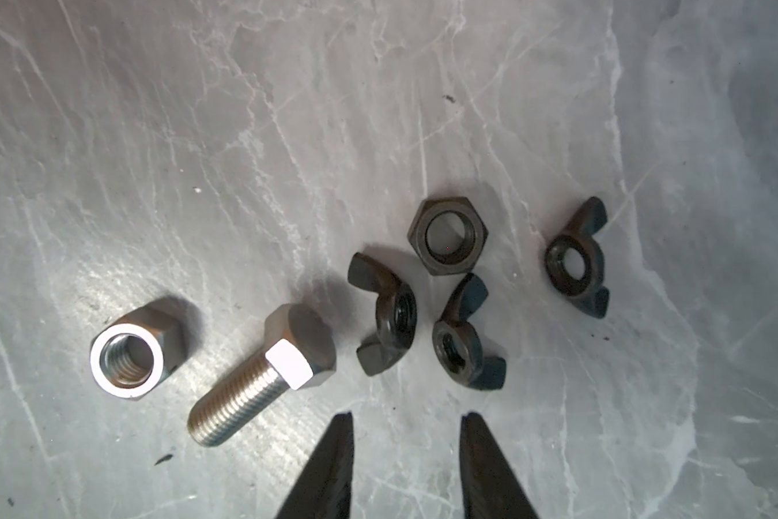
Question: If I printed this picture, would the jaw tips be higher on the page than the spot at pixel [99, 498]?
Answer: Yes.

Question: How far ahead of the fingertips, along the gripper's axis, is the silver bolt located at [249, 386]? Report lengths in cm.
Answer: 2.5 cm along the approach axis.

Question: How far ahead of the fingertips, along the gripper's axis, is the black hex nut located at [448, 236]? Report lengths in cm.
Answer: 5.8 cm along the approach axis.

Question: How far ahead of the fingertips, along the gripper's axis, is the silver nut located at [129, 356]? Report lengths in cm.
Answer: 3.3 cm along the approach axis.

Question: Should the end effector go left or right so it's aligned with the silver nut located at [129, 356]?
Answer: For the silver nut located at [129, 356], it's left.

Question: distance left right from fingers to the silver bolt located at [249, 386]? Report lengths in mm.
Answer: That's 48 mm left.

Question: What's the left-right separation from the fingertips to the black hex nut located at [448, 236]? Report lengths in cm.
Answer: Around 1.6 cm right.

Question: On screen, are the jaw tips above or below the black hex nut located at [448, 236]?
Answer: In the camera image, the jaw tips are below the black hex nut located at [448, 236].

